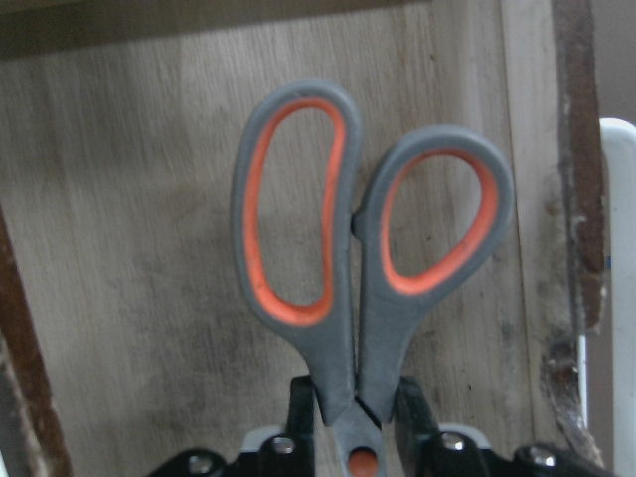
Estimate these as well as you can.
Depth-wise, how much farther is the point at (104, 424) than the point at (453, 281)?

Close to 6.5 cm.

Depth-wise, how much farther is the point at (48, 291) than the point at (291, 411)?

Close to 5.5 cm.

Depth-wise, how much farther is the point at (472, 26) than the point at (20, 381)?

Close to 6.0 cm.

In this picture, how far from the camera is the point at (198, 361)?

Maybe 19.7 cm.

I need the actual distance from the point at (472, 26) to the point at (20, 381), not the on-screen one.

My estimate is 17.2 cm.

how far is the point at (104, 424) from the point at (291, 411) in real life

Looks like 11.2 cm.

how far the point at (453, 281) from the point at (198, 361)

Around 11.7 cm, point to point.

